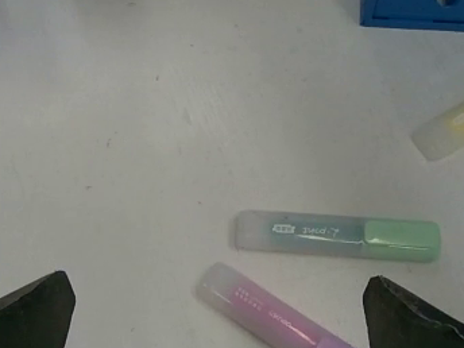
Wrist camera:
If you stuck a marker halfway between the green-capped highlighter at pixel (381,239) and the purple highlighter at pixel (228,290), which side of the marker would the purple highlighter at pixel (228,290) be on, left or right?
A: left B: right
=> A
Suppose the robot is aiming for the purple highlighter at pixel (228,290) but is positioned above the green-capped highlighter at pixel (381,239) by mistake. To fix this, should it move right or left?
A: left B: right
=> A
